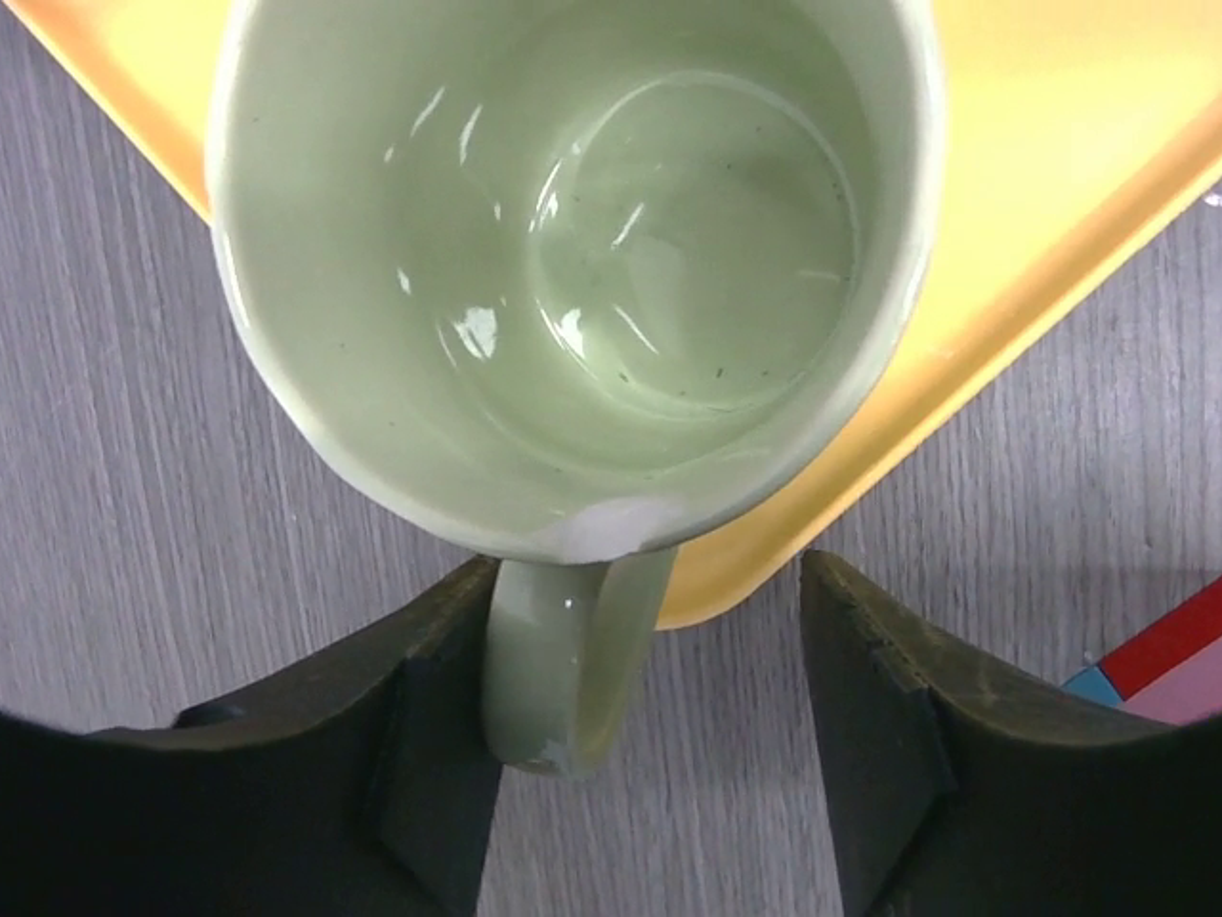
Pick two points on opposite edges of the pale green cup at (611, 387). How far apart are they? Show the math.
Real size ≈ 7.1 cm
Edges: (270, 387), (871, 387)
Apparent size = 871 − 270 = 601 px
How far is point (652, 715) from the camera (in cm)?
19.5
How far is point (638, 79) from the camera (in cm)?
16.0
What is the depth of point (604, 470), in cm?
12.5
